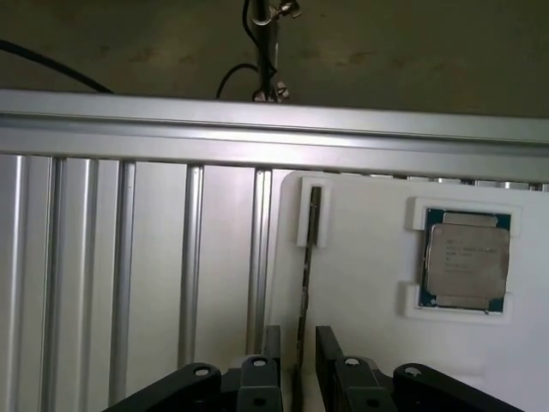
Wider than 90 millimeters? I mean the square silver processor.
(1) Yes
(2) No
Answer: 2
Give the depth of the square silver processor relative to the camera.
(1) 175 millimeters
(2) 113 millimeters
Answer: 1
